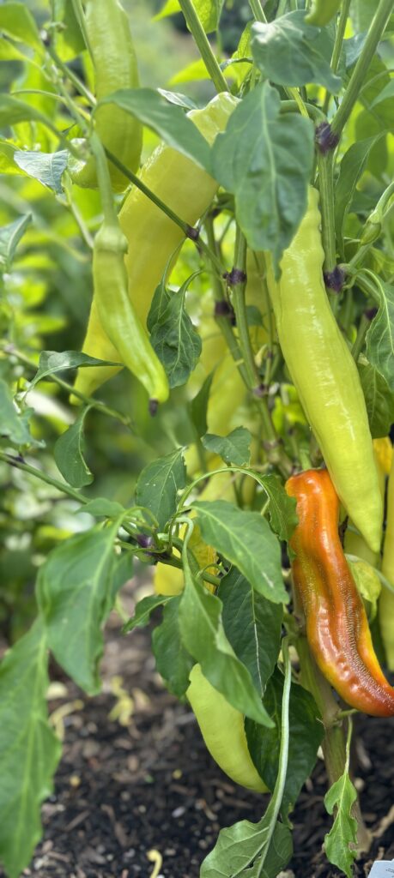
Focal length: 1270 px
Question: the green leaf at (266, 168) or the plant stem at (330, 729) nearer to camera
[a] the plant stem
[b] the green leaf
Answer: [b] the green leaf

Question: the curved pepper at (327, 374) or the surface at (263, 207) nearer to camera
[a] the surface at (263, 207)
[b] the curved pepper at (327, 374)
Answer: [a] the surface at (263, 207)

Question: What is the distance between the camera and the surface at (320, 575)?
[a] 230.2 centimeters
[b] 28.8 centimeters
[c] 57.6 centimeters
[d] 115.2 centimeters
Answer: [c] 57.6 centimeters

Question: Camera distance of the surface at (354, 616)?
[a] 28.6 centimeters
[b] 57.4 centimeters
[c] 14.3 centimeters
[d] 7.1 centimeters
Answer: [b] 57.4 centimeters

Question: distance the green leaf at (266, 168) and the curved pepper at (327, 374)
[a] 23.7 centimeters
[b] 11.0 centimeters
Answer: [b] 11.0 centimeters

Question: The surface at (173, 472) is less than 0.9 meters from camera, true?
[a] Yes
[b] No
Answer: [a] Yes

